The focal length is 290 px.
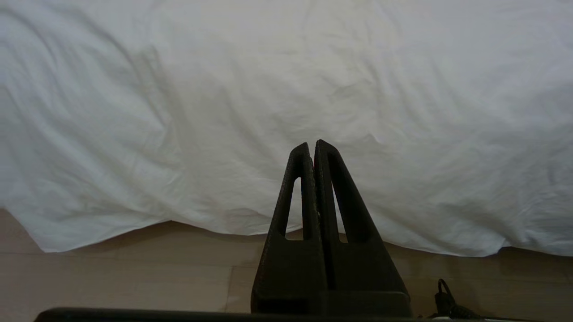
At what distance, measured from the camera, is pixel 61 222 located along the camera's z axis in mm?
587

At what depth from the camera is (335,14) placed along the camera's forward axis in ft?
1.331

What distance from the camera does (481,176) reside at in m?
0.411

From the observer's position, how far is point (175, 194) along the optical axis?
506 mm

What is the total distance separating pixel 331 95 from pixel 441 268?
0.609 meters

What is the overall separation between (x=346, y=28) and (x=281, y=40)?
0.090 m

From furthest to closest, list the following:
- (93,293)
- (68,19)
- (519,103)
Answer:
(93,293) → (68,19) → (519,103)

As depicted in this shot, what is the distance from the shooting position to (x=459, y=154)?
397 millimetres

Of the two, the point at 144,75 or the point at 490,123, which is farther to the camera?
the point at 144,75

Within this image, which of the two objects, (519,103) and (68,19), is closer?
(519,103)

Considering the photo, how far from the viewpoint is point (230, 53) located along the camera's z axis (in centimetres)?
38.7

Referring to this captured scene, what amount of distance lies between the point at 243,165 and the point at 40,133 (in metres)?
0.321

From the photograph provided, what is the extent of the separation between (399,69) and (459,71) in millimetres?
77

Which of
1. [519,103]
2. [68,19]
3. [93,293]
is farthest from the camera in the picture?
[93,293]

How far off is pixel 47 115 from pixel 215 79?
0.270 metres

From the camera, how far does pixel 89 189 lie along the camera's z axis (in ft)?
1.647

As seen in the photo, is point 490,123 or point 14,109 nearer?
point 490,123

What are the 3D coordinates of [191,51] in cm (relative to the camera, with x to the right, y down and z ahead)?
(-12.5, -14.9, 38.8)

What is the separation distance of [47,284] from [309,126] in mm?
804

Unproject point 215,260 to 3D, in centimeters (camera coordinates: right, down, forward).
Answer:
(-18.6, 25.3, 77.2)

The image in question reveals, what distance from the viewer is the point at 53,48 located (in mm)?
417

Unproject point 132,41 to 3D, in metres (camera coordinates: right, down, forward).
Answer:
(-0.206, -0.164, 0.393)

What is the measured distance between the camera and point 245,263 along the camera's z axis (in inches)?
30.18
